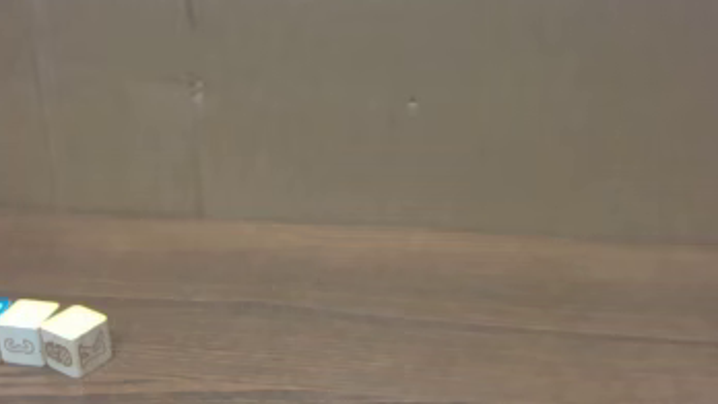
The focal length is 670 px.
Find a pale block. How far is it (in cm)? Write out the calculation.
Pixel: (19, 322)
Edges: (19, 364), (27, 299)
Size in pixels = √((27 - 19)² + (364 - 299)²) = 65 px
Real size ≈ 4.2 cm
Depth = focal length × real size / size in pixels = 670 × 4.2 / 65 = 43.3 cm
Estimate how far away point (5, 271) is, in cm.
54.1
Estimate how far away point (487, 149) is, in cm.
59.9
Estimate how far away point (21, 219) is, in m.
0.637
